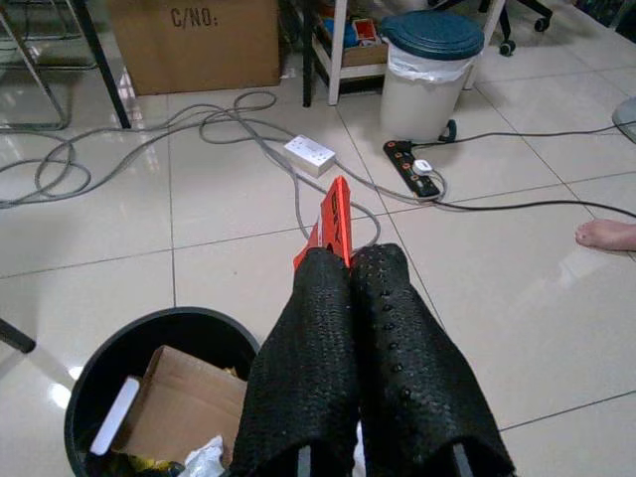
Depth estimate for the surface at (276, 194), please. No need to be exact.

It's about 109 cm away.

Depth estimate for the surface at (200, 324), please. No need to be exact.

It's about 60 cm away.

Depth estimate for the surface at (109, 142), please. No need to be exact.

It's about 119 cm away.

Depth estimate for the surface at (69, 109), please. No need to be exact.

It's about 128 cm away.

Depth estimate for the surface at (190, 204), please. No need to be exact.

It's about 106 cm away.

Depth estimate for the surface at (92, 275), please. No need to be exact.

It's about 92 cm away.

